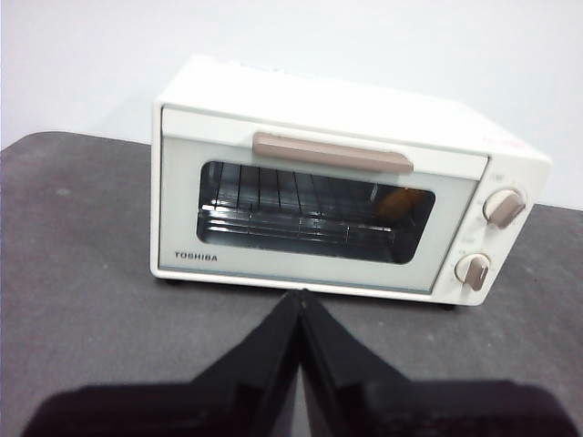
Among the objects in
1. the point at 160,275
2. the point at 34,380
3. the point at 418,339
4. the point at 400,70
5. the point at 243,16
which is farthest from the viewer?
the point at 400,70

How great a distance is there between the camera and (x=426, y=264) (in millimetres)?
435

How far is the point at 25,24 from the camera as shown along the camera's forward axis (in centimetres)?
65.2

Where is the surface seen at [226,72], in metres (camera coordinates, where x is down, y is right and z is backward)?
(-0.163, -0.080, -0.460)

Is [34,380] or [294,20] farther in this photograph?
[294,20]

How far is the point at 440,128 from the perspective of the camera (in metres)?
0.408

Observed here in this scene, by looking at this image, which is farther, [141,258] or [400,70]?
[400,70]

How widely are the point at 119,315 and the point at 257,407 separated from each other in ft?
1.216

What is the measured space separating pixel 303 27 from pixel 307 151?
43.1 cm

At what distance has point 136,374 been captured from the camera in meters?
0.344

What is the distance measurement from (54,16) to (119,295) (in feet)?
1.647

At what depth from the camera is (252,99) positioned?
37.9 centimetres

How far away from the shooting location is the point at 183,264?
1.350ft

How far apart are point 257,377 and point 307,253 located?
0.342m

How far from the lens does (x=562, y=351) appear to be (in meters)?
0.463

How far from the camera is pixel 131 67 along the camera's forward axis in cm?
69.8

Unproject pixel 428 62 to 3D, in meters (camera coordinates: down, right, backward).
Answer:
(-0.272, 0.226, -0.721)

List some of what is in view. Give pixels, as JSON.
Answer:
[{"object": "potato", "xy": [398, 203]}]
